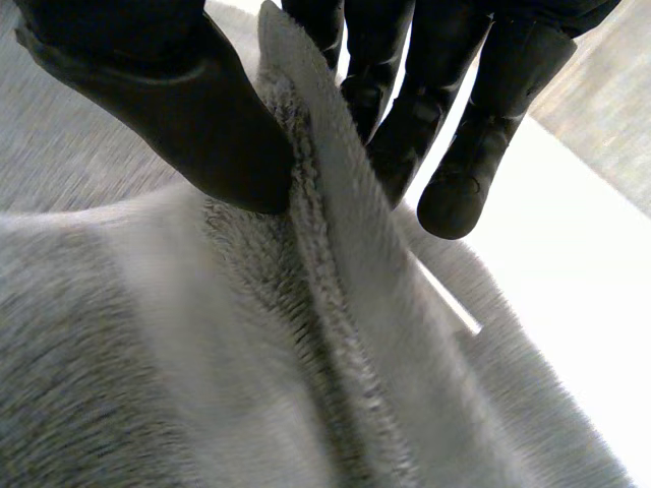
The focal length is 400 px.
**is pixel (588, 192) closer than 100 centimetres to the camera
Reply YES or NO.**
YES.

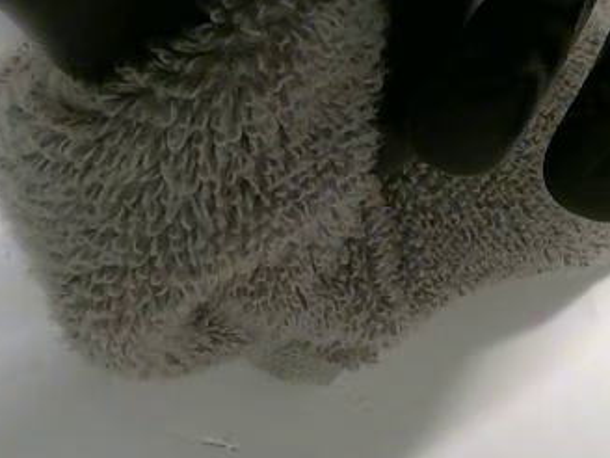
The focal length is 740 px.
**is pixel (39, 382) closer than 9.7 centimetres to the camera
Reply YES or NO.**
NO.

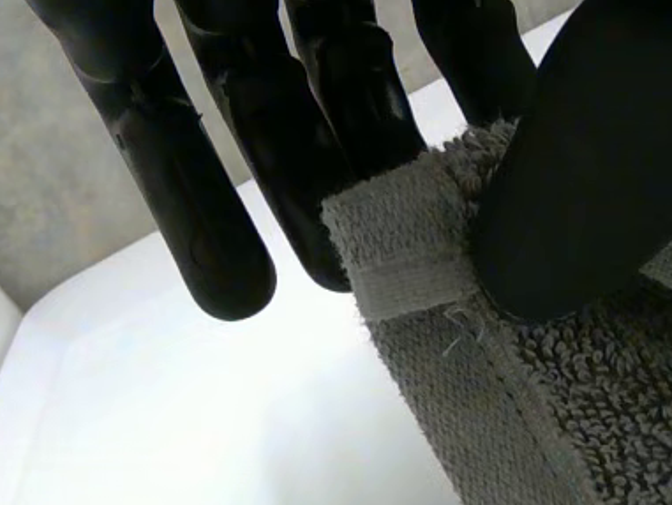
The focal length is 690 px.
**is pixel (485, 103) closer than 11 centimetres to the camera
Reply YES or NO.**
NO.

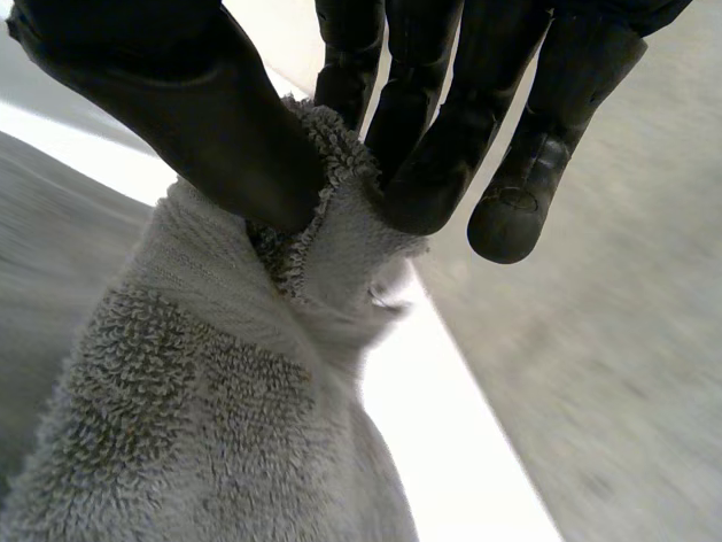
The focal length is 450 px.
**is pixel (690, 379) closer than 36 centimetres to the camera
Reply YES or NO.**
NO.

